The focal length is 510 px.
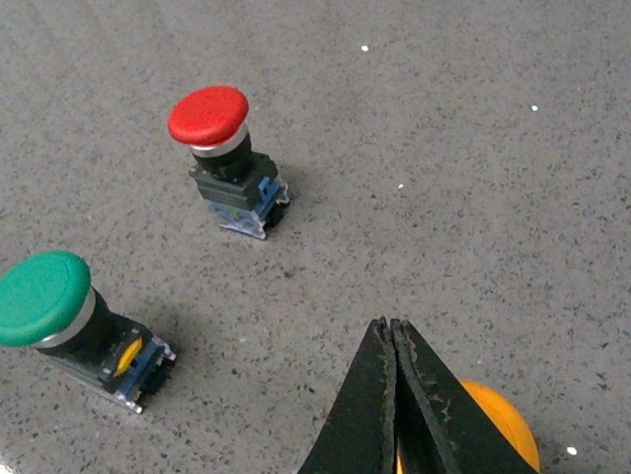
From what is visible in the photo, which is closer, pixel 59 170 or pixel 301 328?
pixel 301 328

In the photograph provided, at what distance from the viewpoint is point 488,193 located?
265mm

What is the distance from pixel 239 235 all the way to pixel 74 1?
0.41 metres

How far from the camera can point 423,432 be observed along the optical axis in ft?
0.24

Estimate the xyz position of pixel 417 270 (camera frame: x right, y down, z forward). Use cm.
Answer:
(4.9, 1.6, 24.4)

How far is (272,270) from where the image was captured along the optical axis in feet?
0.86

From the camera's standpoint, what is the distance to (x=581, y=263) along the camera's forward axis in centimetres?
22.9

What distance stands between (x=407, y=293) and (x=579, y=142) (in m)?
0.14

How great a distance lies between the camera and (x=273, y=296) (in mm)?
252

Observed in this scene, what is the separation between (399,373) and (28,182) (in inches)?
13.54

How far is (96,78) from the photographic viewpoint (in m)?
0.42

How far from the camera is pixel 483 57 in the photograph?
33.6 cm

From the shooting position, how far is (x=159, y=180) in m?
0.32

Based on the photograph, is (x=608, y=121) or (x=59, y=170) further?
(x=59, y=170)

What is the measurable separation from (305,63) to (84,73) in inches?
7.77

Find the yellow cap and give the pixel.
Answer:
(504, 424)

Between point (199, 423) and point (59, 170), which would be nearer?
point (199, 423)

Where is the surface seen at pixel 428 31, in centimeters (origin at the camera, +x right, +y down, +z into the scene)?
(8.4, -15.3, 36.9)
